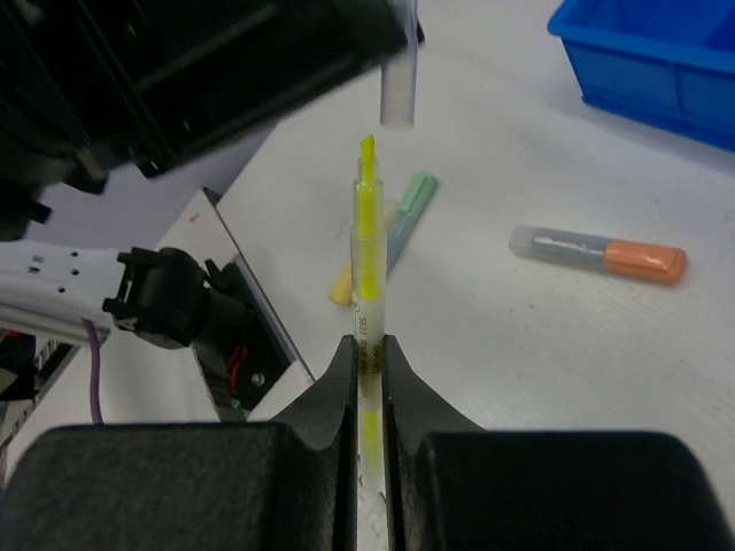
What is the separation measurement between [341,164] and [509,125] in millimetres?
205

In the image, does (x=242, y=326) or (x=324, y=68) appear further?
(x=242, y=326)

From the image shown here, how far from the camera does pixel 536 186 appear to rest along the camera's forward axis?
37.0cm

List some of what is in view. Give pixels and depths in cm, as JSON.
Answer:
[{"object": "thin yellow pen", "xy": [365, 247], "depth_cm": 12.1}, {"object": "green marker", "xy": [414, 195], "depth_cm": 42.6}]

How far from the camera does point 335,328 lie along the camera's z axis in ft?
1.465

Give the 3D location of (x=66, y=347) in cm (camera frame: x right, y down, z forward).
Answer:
(-68.0, 14.2, 97.8)

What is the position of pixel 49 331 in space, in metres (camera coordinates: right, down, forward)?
(-0.505, 0.075, 0.690)

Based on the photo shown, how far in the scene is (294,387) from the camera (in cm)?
44.2

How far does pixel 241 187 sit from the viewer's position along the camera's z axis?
2.154ft

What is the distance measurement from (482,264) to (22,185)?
306 mm

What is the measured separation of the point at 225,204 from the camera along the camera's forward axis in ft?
2.190

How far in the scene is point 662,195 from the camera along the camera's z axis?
0.310 meters

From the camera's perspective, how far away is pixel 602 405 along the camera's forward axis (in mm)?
286

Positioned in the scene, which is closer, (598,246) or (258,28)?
(258,28)

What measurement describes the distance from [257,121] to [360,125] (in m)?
0.431

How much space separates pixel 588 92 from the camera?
355 mm

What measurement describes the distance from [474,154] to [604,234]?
148 millimetres

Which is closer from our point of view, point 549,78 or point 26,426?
point 549,78
